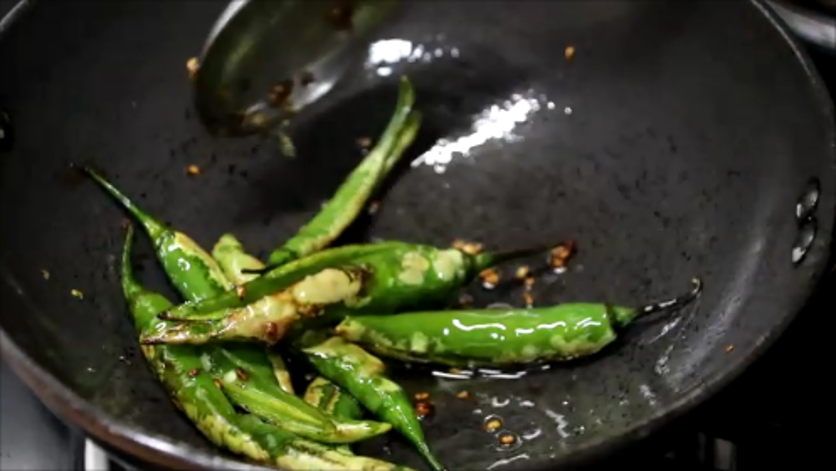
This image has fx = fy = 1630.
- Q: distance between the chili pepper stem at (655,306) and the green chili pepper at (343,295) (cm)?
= 7.9
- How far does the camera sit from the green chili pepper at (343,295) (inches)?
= 15.8
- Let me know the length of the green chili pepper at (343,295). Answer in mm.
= 101
